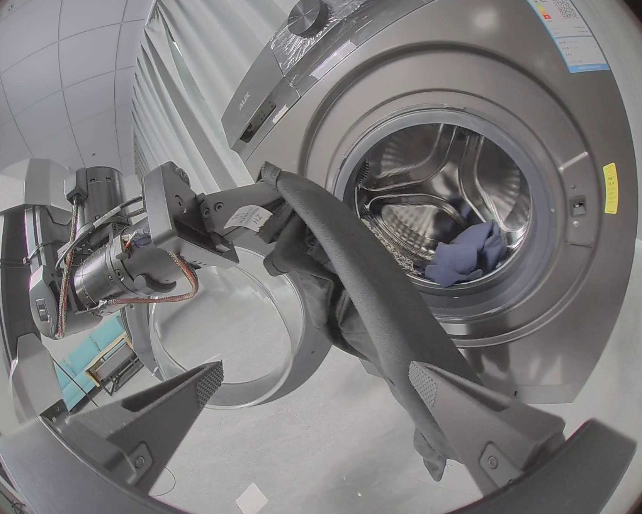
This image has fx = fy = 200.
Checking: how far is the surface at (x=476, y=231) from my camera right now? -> 393 millimeters.
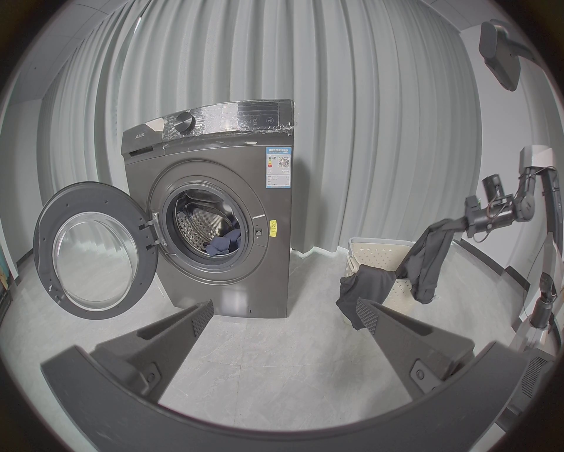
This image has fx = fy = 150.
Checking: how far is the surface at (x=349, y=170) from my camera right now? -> 935 millimeters.
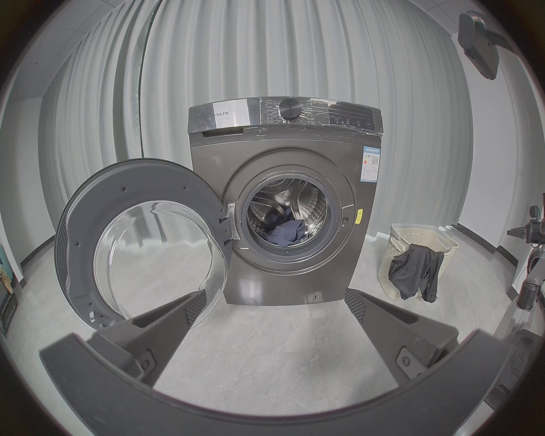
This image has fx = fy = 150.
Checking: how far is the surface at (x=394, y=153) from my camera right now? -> 938 millimeters.
